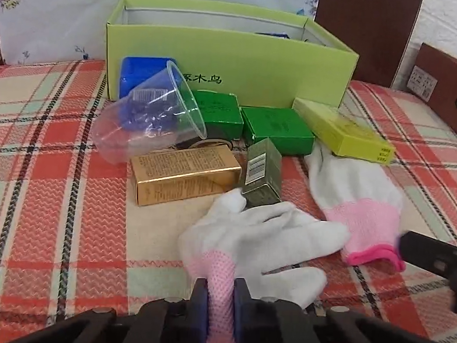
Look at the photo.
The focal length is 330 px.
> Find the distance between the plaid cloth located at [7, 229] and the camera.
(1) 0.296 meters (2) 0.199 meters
2
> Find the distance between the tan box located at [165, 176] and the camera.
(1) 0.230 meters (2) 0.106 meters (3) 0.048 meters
1
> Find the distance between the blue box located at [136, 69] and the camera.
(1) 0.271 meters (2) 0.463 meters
1
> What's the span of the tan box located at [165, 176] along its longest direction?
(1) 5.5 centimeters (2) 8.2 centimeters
2
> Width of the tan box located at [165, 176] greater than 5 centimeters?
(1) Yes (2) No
2
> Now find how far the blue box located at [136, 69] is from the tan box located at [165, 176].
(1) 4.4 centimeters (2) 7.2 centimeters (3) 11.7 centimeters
3
